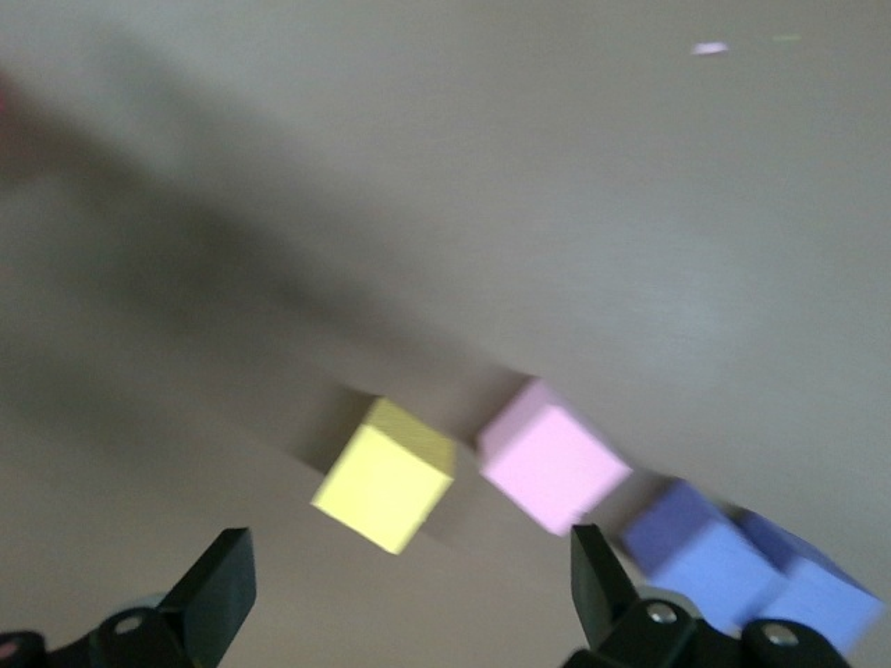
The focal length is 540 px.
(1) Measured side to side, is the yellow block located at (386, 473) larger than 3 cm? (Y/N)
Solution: Y.
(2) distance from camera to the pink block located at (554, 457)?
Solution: 31.0 cm.
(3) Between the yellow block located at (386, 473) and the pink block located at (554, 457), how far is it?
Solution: 10.0 cm.
